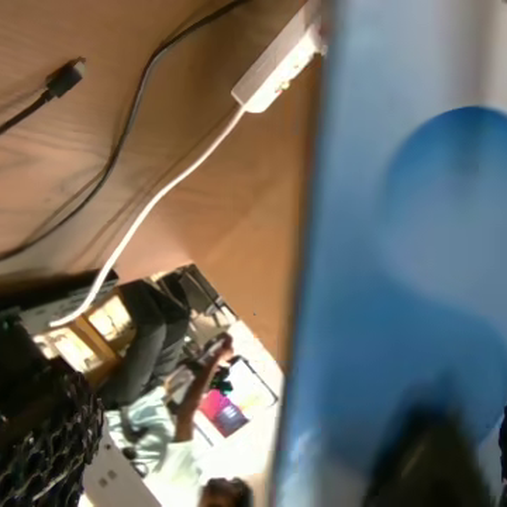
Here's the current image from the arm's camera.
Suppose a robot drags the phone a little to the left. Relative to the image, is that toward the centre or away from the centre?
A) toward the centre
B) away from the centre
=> A) toward the centre
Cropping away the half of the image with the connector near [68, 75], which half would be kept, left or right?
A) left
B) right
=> B) right
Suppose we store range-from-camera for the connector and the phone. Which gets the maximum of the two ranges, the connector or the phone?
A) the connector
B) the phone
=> A) the connector
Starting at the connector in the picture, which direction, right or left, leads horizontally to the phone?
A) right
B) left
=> A) right
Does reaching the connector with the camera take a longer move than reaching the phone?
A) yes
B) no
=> A) yes
